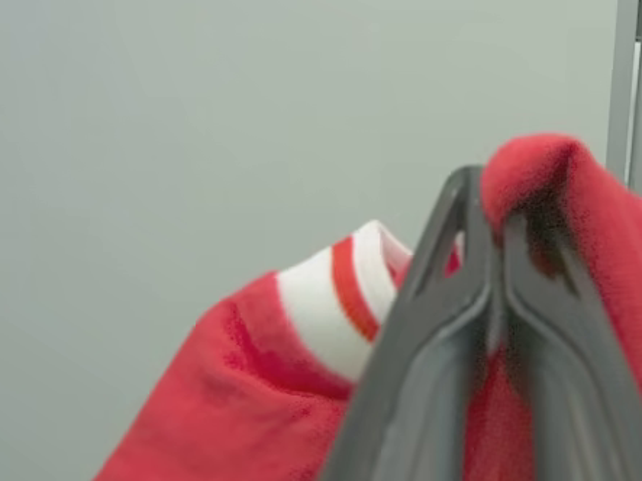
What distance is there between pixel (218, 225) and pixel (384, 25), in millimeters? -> Straight line: 261 millimeters.
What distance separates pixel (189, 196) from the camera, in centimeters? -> Estimated at 72.7 centimeters.
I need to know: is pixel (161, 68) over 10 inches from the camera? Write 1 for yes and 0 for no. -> 1
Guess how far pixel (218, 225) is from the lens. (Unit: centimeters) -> Around 73.9 centimeters.
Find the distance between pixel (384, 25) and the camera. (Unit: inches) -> Somewhere near 28.0 inches.
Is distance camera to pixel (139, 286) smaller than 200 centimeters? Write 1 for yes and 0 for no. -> 1
